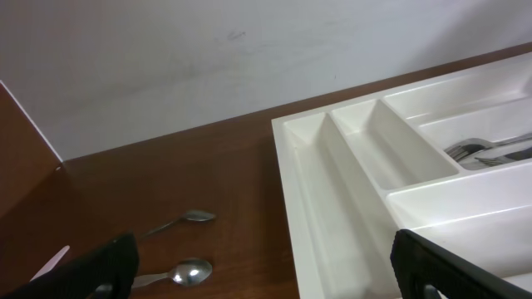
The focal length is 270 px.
Prompt: Should a rope on the white container near x=374, y=181 be pulled leftwards to centre it in the frame?
Response: Yes.

Prompt: Tapping the white container near x=374, y=181 on its left edge sends it which way, toward the centre or away from the centre of the image?
Response: Away from the centre.

Prompt: If I tell the robot to shift its gripper leftward in the camera frame, will that help it reach the spoon near x=191, y=272?
Response: Yes.

